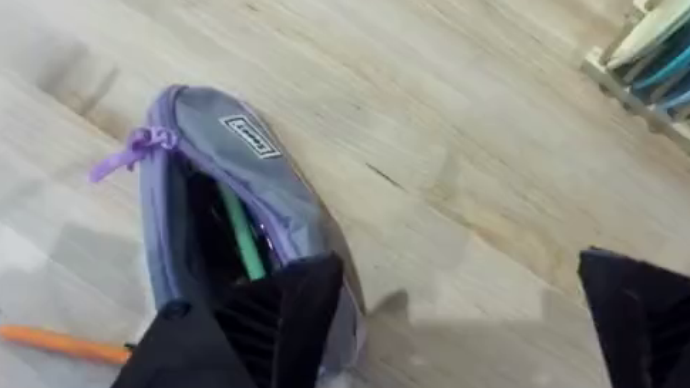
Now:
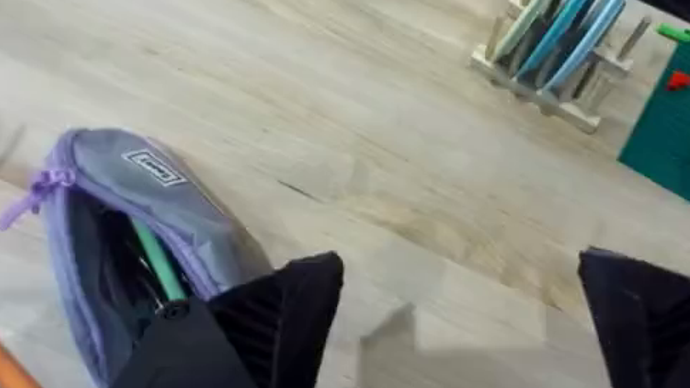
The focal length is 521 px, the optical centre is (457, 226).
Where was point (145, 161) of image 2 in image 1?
[242, 128]
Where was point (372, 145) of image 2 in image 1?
[466, 139]
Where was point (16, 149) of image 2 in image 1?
[108, 92]
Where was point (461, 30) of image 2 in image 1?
[575, 27]
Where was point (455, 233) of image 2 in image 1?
[541, 245]
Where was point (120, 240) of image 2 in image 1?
[206, 207]
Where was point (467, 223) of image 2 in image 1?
[554, 236]
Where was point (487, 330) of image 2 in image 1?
[561, 352]
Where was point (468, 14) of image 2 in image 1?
[585, 11]
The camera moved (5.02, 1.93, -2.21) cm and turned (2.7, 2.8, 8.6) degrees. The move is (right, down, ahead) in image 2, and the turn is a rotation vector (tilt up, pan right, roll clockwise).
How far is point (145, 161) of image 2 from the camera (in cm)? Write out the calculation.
Match in image 1: (242, 128)
Lens distortion: small
Corrected for the turn = (242, 128) rotated by (-2.7, -2.8, -8.6) degrees = (202, 187)
Shift in x = 202 − 145 = 57 px
Pixels from centre = 202 − 457 = -255 px
Depth = (focal length × move right − pixels from centre × move ahead) / shift = (521 × 5.02 − (-255) × (-2.21)) / 57 = (2615.42 − 563.55) / 57 = 2051.87 / 57 = 36.0 cm
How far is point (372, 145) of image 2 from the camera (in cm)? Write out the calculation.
Match in image 1: (466, 139)
Lens distortion: small
Corrected for the turn = (466, 139) rotated by (-2.7, -2.8, -8.6) degrees = (429, 165)
Shift in x = 429 − 372 = 57 px
Pixels from centre = 429 − 457 = -28 px
Depth = (focal length × move right − pixels from centre × move ahead) / shift = (521 × 5.02 − (-28) × (-2.21)) / 57 = (2615.42 − 61.88) / 57 = 2553.54 / 57 = 44.8 cm
